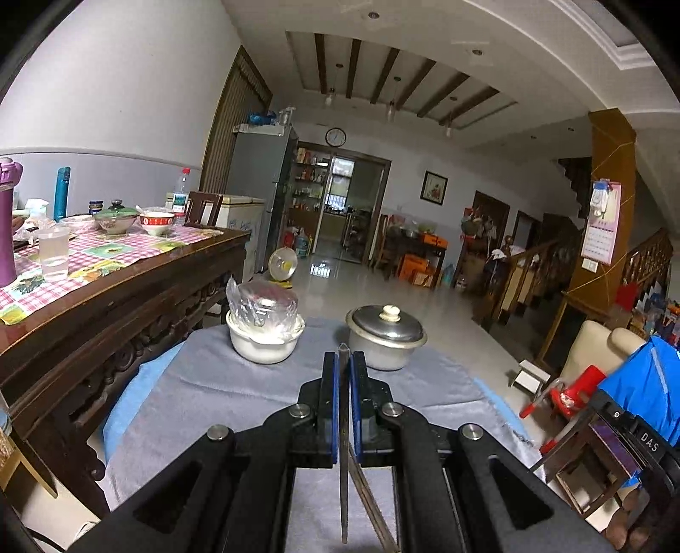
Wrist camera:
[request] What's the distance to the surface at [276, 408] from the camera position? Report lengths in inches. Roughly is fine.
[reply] 17 in.
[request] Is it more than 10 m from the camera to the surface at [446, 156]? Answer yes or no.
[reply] No.
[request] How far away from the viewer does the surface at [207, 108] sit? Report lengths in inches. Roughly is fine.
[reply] 68 in.
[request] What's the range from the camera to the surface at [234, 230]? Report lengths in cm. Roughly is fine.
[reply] 94 cm.
